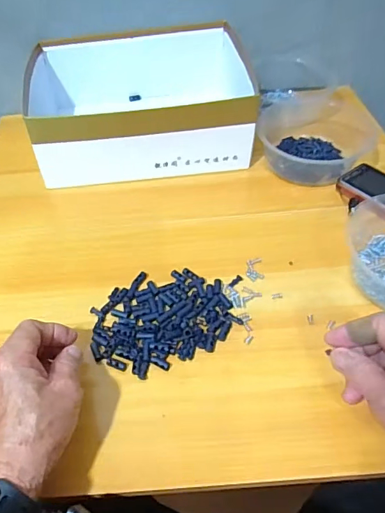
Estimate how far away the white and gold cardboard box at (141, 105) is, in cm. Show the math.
Edges: (23, 117), (258, 92)
Physical size ≈ 34.7 cm
Apparent size = √((258 - 23)² + (117 - 92)²) = 236 px
Focal length ≈ 420 px
Depth = focal length · physical size / apparent size = 420 · 34.7 / 236 = 61.8 cm
